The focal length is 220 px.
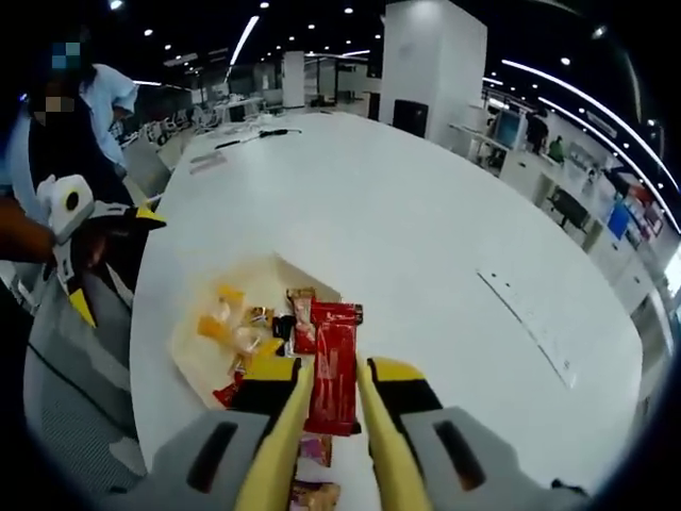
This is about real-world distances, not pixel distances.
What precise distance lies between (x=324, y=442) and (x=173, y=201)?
64.1 cm

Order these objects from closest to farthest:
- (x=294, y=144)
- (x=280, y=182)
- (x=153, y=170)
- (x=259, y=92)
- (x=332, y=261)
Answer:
1. (x=332, y=261)
2. (x=280, y=182)
3. (x=294, y=144)
4. (x=153, y=170)
5. (x=259, y=92)

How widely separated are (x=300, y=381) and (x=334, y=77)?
6.85 meters

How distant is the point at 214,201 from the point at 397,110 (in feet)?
8.43

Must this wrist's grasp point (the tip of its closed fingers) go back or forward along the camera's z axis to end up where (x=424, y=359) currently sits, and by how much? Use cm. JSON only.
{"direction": "forward", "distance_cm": 10.6}

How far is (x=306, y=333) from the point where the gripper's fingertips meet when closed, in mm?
119

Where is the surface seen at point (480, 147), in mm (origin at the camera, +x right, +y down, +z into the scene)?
(2139, -1679, 2487)

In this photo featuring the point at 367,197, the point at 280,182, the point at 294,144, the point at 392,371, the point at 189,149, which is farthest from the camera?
the point at 189,149

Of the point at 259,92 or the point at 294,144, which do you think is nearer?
the point at 294,144

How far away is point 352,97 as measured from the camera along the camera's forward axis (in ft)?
15.97

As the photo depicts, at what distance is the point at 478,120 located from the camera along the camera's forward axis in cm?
167.2

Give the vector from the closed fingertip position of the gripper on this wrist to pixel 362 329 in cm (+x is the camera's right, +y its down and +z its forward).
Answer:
(2.1, 2.9, 13.6)

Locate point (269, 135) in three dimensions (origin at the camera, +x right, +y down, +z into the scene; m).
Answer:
(-0.316, -0.595, 0.912)

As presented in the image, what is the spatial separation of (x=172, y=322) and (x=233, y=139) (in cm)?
97.6

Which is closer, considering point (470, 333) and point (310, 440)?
point (310, 440)

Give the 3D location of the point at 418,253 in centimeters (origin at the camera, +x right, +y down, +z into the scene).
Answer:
(14.1, -1.2, 36.3)

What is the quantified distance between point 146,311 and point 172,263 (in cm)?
10.6

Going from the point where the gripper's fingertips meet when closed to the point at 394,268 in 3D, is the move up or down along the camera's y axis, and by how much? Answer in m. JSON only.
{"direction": "up", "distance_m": 0.043}

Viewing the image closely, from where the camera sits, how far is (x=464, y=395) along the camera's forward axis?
0.20m

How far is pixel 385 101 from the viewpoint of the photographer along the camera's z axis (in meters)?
2.52

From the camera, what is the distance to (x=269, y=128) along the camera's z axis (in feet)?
3.42

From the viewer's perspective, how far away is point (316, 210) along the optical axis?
0.45 m

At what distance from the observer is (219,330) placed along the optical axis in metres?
0.23

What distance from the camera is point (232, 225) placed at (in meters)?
0.41

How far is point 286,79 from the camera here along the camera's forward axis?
4235mm

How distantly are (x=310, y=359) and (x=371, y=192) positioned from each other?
406 millimetres

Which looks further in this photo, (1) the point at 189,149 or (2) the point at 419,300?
(1) the point at 189,149
